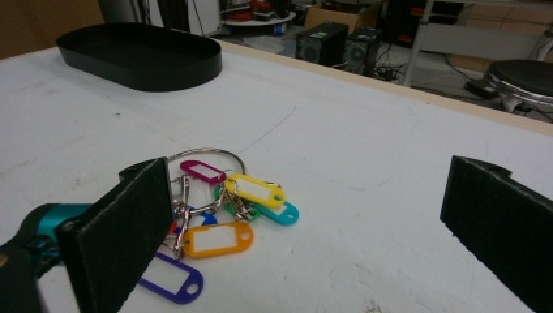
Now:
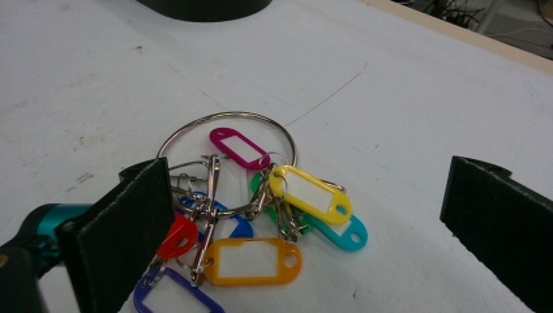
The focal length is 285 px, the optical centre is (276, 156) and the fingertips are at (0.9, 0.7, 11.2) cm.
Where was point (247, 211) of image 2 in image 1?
[211, 207]
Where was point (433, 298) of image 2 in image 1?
[346, 244]
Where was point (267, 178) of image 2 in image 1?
[224, 184]
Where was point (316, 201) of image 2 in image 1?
[259, 194]
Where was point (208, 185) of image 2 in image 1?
[181, 196]
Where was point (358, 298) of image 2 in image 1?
[294, 252]
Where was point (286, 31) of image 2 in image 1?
[234, 92]
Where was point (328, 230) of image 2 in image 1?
[270, 213]
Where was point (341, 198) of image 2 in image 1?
[277, 191]
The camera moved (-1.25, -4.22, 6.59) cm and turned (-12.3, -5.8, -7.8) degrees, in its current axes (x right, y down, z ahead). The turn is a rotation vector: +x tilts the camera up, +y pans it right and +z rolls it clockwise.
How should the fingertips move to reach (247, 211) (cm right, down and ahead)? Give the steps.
In image 1: (211, 207)
Lens distortion: small
With the camera's turn undone = (211, 207) rotated by (12.3, 5.8, 7.8) degrees = (239, 138)
Shift in y = 138 - 211 = -73 px
Pixels from centre = 138 - 156 = -18 px
Depth = (focal length · move down - pixels from centre · move ahead) / shift = (285 · (-4.22) - (-18) · 6.59) / (-73) = (-1202.7 - (-118.62)) / (-73) = -1084.08 / (-73) = 14.9 cm
Right of the camera = (x - centre x) · depth / focal length = (247 - 276) · 14.9 / 285 = -1.5 cm
Down from the camera = (y - centre y) · depth / focal length = (211 - 156) · 14.9 / 285 = 2.9 cm
Offset = (right, down, depth) - fingertips = (-1.5, 2.9, 14.9) - (0.9, 0.7, 11.2) = (-2.4, 2.2, 3.7) cm
Would the fingertips close on that exact spot? no
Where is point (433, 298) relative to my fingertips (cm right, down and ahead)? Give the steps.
In image 1: (346, 244)
Lens distortion: small
With the camera's turn undone = (346, 244) rotated by (12.3, 5.8, 7.8) degrees = (365, 192)
Shift in y = 192 - 298 = -106 px
Pixels from centre = 192 - 156 = 36 px
Depth = (focal length · move down - pixels from centre · move ahead) / shift = (285 · (-4.22) - 36 · 6.59) / (-106) = (-1202.7 - 237.24) / (-106) = -1439.94 / (-106) = 13.6 cm
Right of the camera ≈ 7.6 cm
Down from the camera ≈ 6.9 cm
Offset = (right, down, depth) - fingertips = (7.6, 6.9, 13.6) - (0.9, 0.7, 11.2) = (6.7, 6.2, 2.4) cm
Would the fingertips close on that exact spot? no
